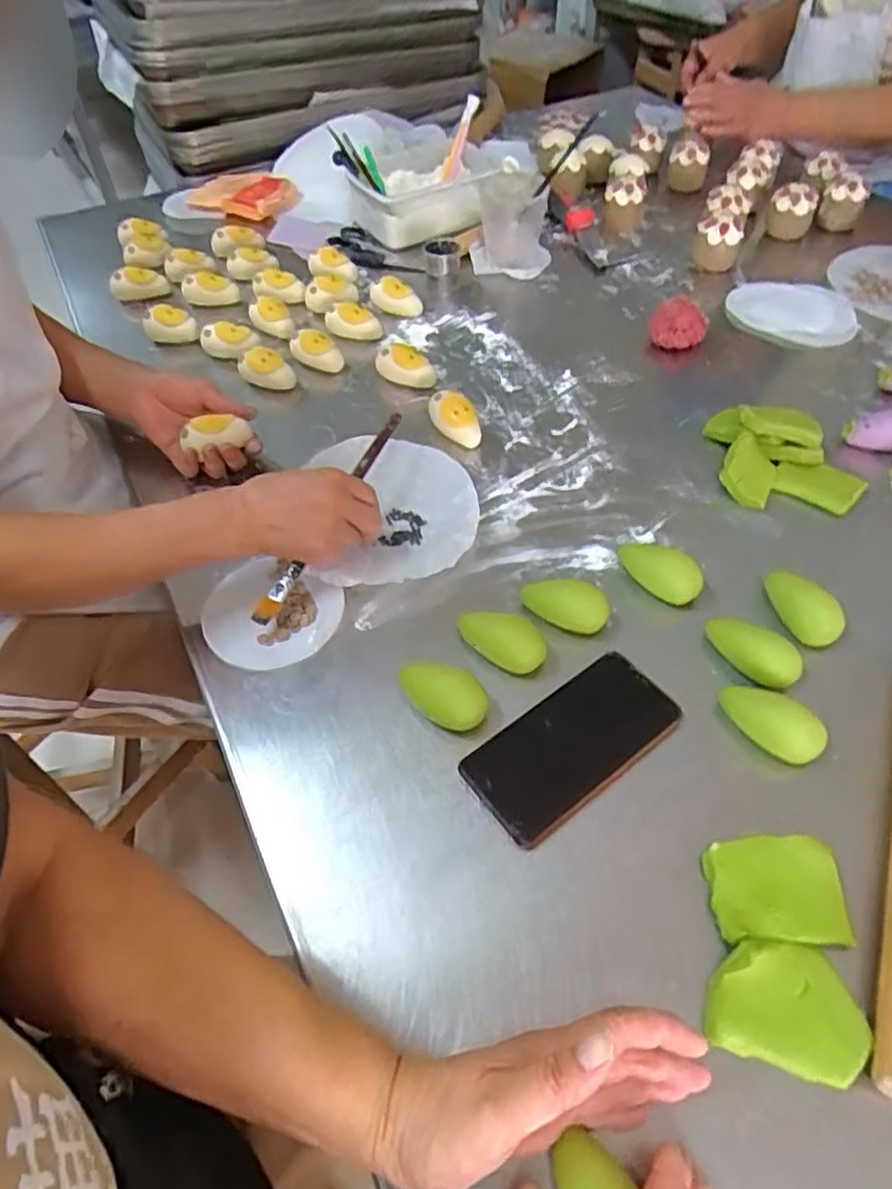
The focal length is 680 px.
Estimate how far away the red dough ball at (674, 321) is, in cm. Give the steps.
Opposite edges: (648, 324), (708, 324)
True span parallel to the image plane ≈ 6.9 cm
Apparent span = 708 − 648 = 60 px
Distance from the camera = focal length × true span / apparent span = 680 × 6.9 / 60 = 78.2 cm
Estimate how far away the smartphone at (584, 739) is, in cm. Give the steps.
Opposite edges: (490, 813), (651, 679)
True span parallel to the image plane ≈ 14.7 cm
Apparent span = √((651 − 490)² + (813 − 679)²) = 209 px
Distance from the camera = focal length × true span / apparent span = 680 × 14.7 / 209 = 47.8 cm
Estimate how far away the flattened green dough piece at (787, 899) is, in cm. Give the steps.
Opposite edges: (707, 890), (843, 890)
True span parallel to the image plane ≈ 8.3 cm
Apparent span = 843 − 707 = 136 px
Distance from the camera = focal length × true span / apparent span = 680 × 8.3 / 136 = 41.5 cm
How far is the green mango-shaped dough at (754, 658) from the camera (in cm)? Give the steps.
Opposite edges: (705, 631), (803, 674)
True span parallel to the image plane ≈ 8.0 cm
Apparent span = √((803 − 705)² + (674 − 631)²) = 107 px
Distance from the camera = focal length × true span / apparent span = 680 × 8.0 / 107 = 50.8 cm
